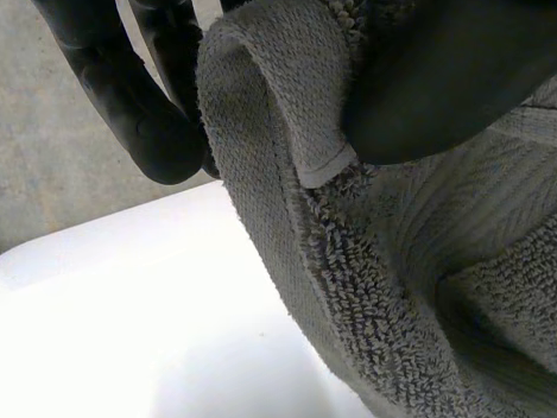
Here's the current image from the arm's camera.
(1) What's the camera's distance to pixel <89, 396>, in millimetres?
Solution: 312 mm.
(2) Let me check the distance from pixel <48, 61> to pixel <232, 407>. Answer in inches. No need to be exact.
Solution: 20 in.
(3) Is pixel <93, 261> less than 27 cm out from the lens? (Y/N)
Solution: N.
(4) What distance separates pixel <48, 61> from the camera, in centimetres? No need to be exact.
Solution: 58 cm.
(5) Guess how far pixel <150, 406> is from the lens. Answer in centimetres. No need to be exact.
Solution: 28 cm.
